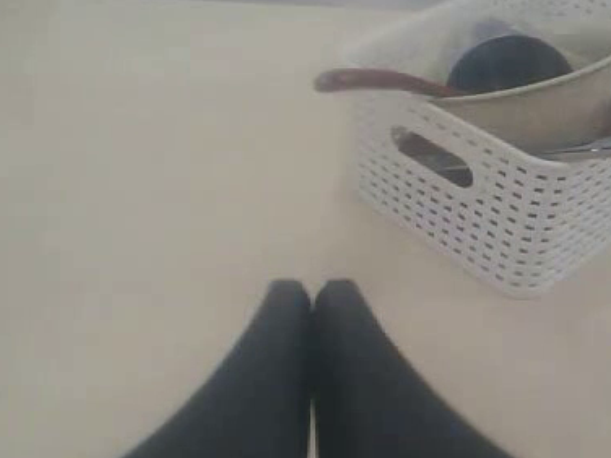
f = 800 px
Give me the depth of the white lattice basket @ (532, 228).
A. 654 mm
B. 367 mm
B. 367 mm
Give me the depth of pixel (577, 432).
A. 1653 mm
B. 760 mm
C. 349 mm
C. 349 mm
Give me the depth of pixel (595, 246).
A. 687 mm
B. 424 mm
C. 261 mm
B. 424 mm
Give me the depth of pixel (168, 5).
A. 689 mm
B. 1284 mm
C. 370 mm
A. 689 mm
Give me the depth of pixel (10, 400).
A. 713 mm
B. 360 mm
B. 360 mm
Give me the depth of pixel (320, 181).
A. 1172 mm
B. 487 mm
C. 314 mm
D. 756 mm
B. 487 mm
If I'm looking through this camera, how far away is pixel (564, 291)?
A. 218 mm
B. 116 mm
C. 413 mm
D. 782 mm
C. 413 mm
Is pixel (499, 26) more than 700 mm from where the picture was taken?
A. Yes
B. No
B. No
